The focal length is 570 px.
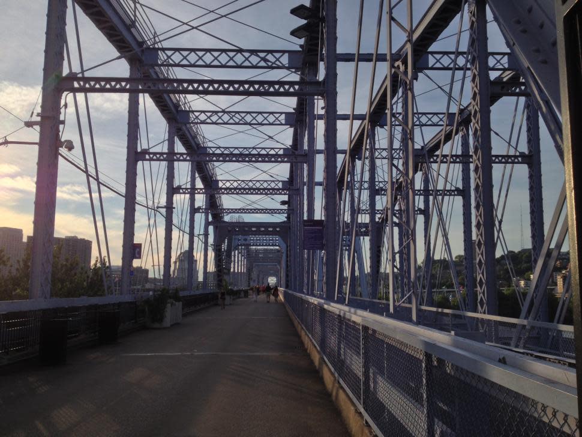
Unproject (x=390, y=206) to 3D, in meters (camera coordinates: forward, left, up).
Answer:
(10.98, -1.94, 0.24)

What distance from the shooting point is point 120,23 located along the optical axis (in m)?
20.6

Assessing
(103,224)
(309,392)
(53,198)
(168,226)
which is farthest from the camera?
(168,226)

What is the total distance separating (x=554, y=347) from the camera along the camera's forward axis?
388 inches

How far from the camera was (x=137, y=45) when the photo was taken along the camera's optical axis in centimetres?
2206

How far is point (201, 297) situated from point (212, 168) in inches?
674

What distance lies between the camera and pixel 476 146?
12.7m

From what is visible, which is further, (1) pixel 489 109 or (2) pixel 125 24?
(2) pixel 125 24

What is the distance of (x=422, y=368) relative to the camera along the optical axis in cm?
388

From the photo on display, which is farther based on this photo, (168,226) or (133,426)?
(168,226)

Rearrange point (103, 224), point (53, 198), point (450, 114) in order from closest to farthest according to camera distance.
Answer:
point (53, 198) → point (103, 224) → point (450, 114)

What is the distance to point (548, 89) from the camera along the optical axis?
155 inches

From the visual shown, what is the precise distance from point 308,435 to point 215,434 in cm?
101

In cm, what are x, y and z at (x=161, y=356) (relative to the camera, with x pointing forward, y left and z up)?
(1245, 285, -305)

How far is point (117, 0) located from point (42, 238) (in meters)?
9.43

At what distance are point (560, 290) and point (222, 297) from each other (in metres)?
20.0

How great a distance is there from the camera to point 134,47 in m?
21.7

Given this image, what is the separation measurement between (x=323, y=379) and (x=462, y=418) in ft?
21.2

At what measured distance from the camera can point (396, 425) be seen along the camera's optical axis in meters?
4.57

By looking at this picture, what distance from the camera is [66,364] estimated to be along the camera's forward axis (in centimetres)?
1135

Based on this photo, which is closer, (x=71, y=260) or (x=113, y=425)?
(x=113, y=425)

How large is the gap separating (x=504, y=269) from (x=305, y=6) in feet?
95.6

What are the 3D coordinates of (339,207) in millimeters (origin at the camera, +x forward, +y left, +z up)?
(41094, -3513, 807)
